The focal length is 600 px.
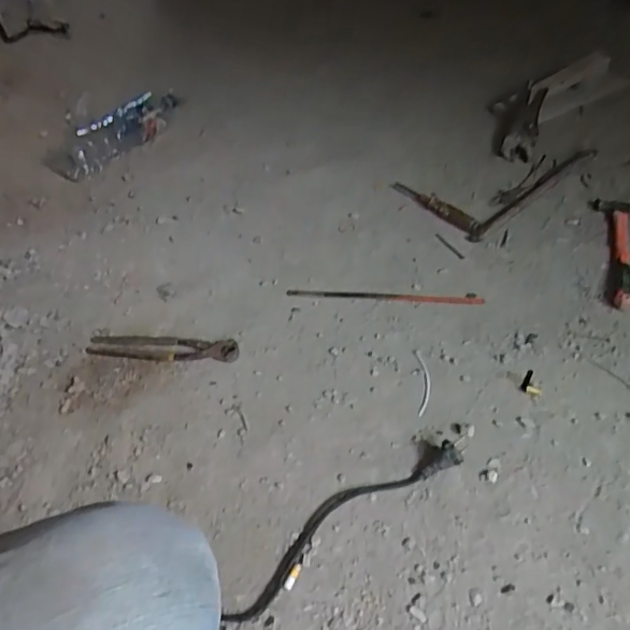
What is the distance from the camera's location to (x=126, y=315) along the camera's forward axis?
92.6 centimetres

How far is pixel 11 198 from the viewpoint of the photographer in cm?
121.6

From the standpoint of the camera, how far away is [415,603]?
623 mm

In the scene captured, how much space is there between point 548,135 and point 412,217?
37.8cm

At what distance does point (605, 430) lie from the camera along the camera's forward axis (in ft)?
2.488

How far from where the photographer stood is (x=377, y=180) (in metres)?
1.120

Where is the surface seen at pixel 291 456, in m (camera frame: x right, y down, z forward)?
(-0.029, 0.176, 0.749)

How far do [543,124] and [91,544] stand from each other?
1218 millimetres

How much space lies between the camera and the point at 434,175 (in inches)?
43.81

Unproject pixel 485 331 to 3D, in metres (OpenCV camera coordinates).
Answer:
(0.249, 0.024, 0.876)

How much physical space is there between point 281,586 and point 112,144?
0.944 m

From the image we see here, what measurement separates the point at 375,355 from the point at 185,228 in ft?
1.434

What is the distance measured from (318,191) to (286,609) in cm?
74.4

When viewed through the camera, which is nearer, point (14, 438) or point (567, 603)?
point (567, 603)

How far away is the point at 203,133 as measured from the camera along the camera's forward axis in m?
1.200

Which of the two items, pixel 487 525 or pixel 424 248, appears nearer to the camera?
pixel 487 525

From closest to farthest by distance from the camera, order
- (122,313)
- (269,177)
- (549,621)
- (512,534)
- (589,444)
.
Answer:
(549,621), (512,534), (589,444), (122,313), (269,177)

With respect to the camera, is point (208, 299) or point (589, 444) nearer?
point (589, 444)

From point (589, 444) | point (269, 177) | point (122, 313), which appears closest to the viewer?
point (589, 444)

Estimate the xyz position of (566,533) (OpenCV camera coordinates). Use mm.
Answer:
(279, 244, 668)

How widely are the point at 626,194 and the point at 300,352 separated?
2.206 ft

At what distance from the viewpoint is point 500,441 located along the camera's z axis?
2.463 feet

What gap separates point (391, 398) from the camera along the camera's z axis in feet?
2.685
